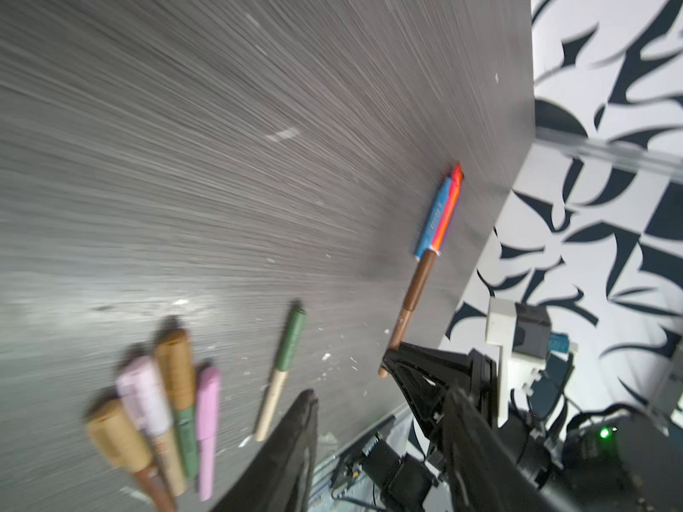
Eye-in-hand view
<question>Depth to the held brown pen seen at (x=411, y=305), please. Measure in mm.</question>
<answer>256 mm</answer>
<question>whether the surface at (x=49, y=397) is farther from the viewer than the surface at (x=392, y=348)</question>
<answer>nope</answer>
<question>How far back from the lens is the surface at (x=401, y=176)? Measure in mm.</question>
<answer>306 mm</answer>
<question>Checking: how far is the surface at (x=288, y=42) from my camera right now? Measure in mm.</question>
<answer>167 mm</answer>
